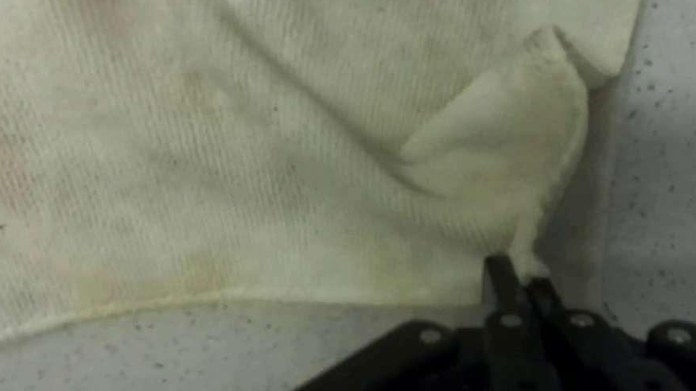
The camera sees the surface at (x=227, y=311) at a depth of 22.1 cm.
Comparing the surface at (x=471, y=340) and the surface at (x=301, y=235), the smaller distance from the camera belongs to the surface at (x=471, y=340).
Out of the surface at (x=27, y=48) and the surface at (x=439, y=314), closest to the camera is the surface at (x=27, y=48).
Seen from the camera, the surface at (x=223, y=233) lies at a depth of 19.9 cm.
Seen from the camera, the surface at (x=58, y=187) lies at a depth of 18.9 cm.
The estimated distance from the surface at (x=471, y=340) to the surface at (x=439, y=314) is 8.7 cm.
